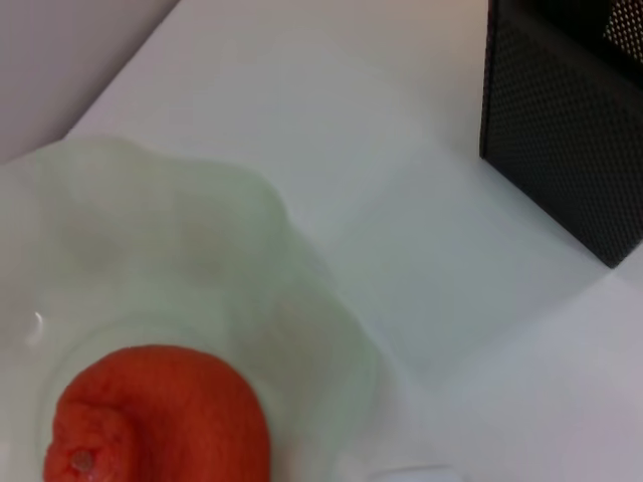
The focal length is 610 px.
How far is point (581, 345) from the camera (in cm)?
23.4
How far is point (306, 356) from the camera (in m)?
0.231
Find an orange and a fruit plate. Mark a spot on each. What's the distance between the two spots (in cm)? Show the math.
Orange: at (151, 423), depth ≈ 21.3 cm
Fruit plate: at (200, 232), depth ≈ 24.8 cm
Gap across the image ≈ 6.8 cm
Depth gap = 24.8 - 21.3 = 3.5 cm
Straight-line distance = sqrt(gap across the image^2 + depth gap^2) = sqrt(6.8^2 + 3.5^2) = 7.6 cm
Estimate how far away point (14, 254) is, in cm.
26.4
